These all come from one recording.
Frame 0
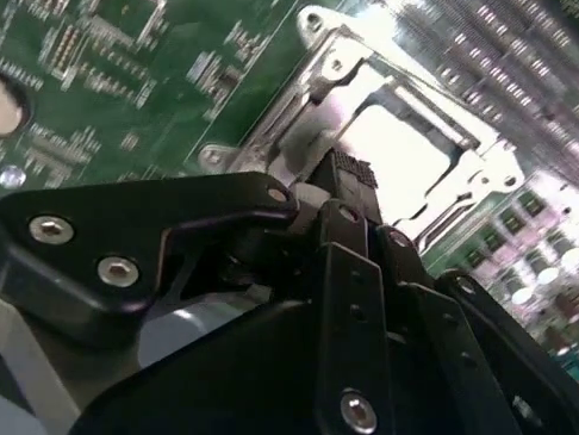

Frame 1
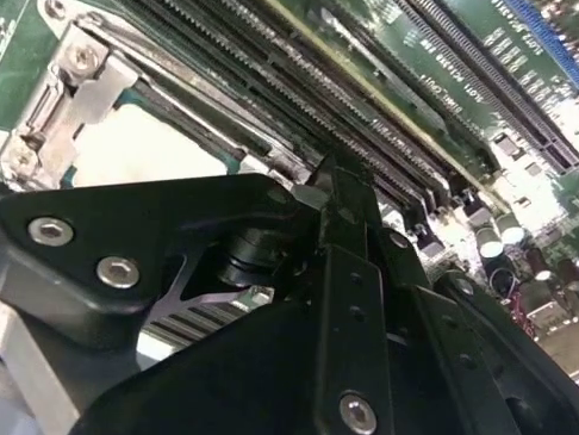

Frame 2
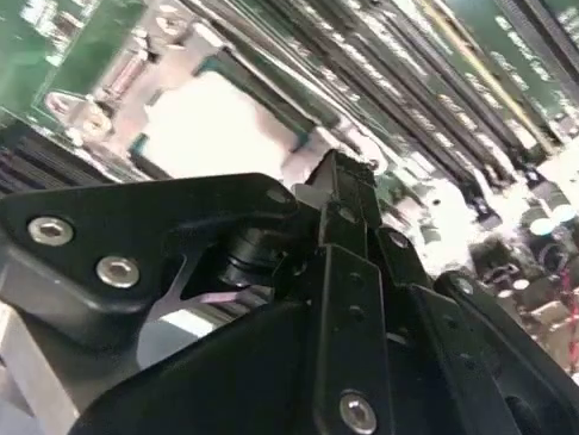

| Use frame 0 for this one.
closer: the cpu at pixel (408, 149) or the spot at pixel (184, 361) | spot at pixel (184, 361) |
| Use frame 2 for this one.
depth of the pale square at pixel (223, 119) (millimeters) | 157 |
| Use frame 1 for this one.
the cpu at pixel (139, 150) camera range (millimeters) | 155 |
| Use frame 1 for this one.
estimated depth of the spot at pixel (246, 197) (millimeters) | 110 |
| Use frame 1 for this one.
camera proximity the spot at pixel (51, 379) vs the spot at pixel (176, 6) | spot at pixel (51, 379) |
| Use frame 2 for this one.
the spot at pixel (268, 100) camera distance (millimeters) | 153 |
